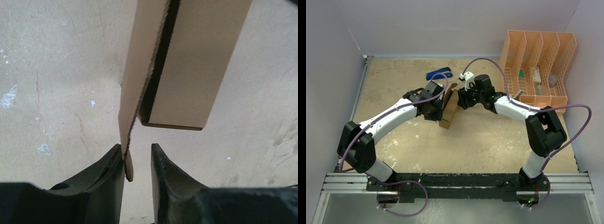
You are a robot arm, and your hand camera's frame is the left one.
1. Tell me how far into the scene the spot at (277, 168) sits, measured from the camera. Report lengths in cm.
Somewhere near 32.7 centimeters.
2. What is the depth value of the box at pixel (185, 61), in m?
Estimated at 0.128 meters.
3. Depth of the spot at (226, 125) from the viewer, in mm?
Depth: 273 millimeters.
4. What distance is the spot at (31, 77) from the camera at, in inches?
The depth is 8.0 inches.
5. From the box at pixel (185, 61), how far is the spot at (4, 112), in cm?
approx 20.2 centimeters
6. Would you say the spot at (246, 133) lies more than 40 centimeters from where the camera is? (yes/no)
No
